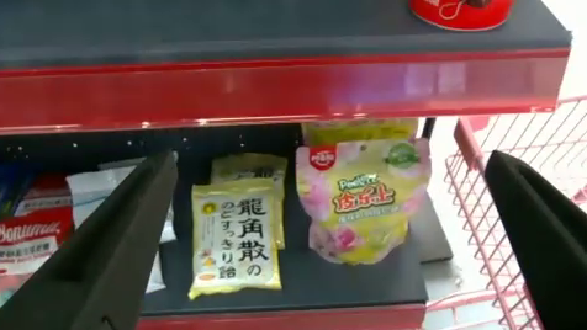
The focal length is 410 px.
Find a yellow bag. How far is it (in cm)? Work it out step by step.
Location: (234, 250)
Edge pixels: (194, 240), (273, 235)
Size in pixels = sqrt((273 - 194)**2 + (240 - 235)**2) = 79 px
Actual size ~ 11.8 cm
Depth = focal length * actual size / size in pixels = 410 * 11.8 / 79 = 61.2 cm
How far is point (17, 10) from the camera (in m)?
0.284
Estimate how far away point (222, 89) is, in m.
0.249
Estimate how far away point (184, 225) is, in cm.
64.8
